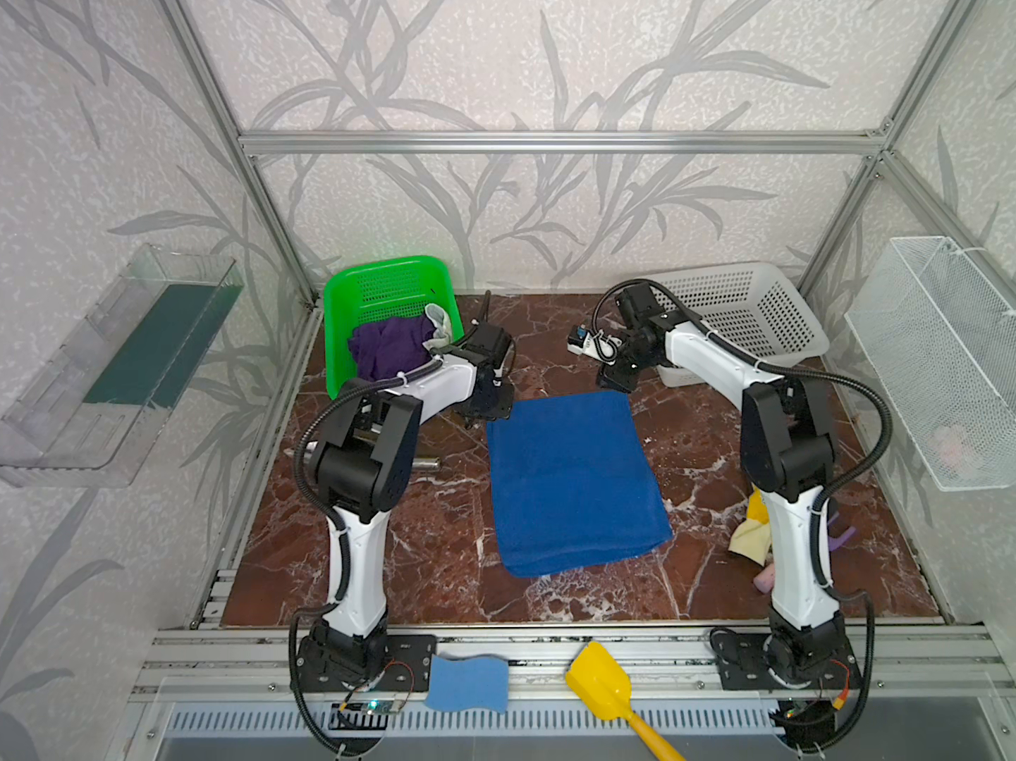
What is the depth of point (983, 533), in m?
0.789
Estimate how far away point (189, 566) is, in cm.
85.4
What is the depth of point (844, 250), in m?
1.136
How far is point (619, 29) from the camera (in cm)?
84.1
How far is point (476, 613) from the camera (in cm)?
80.0
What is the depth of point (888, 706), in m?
0.724
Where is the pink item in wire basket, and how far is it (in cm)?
(947, 445), 74.9 cm
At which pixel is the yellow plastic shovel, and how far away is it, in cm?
(599, 678), 72.8 cm
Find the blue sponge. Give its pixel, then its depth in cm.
(469, 681), 71.0 cm
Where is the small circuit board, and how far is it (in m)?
(375, 714), 0.725 m
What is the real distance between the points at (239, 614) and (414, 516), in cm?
29.1
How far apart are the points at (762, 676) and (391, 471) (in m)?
0.615
